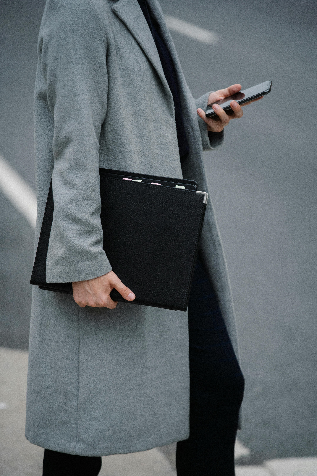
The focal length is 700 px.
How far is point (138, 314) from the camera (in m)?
1.274
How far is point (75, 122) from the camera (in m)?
1.165
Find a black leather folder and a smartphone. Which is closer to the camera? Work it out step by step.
Black leather folder: pixel (142, 237), depth ≈ 119.8 cm
Smartphone: pixel (240, 97), depth ≈ 139.3 cm
Compare the depths: 119.8 < 139.3
Closer to the camera: black leather folder
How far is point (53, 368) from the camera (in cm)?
126.0
